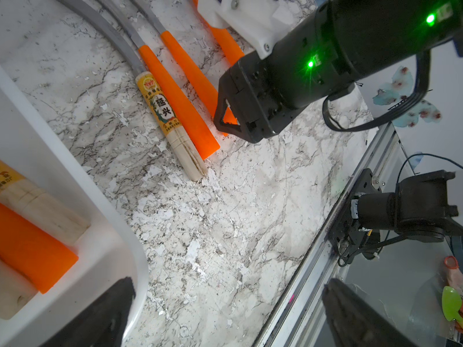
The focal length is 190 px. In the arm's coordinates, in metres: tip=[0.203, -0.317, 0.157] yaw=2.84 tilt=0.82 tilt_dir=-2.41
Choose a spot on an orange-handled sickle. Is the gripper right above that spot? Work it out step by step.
Orange-handled sickle: pixel (4, 234)
Going straight down, the gripper lands at: (162, 249)
Error right in the image ≈ -0.122 m
Error up in the image ≈ 0.021 m
Image right, in the arm's axes = (cos(yaw), sin(yaw)) = (cos(2.84), sin(2.84)) = (-0.955, 0.297)
Image up, in the arm's axes = (-sin(yaw), cos(yaw)) = (-0.297, -0.955)
Move = error right × image right + error up × image up = -0.122 × (-0.955, 0.297) + 0.021 × (-0.297, -0.955) = (0.110, -0.056) m
New position = tip + move = (0.203, -0.317) + (0.110, -0.056) = (0.313, -0.373) m
Length of the move = √(0.110² + (-0.056)²) = 0.123 m
Lined up (within 0.02 m)? 0.123 ≥ 0.02, so no
